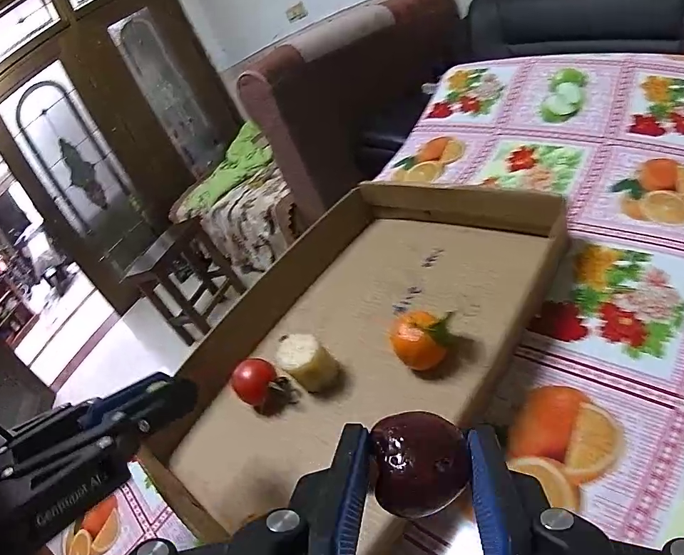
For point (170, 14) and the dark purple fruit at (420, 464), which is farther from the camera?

It would be point (170, 14).

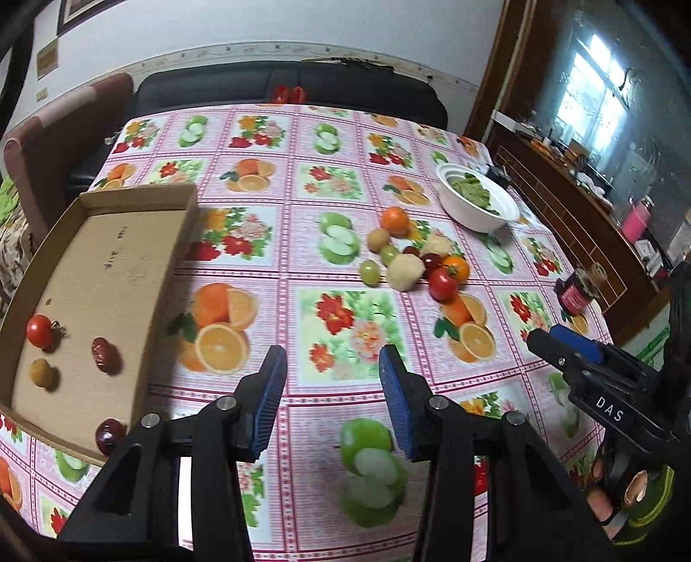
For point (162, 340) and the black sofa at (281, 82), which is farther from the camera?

It would be the black sofa at (281, 82).

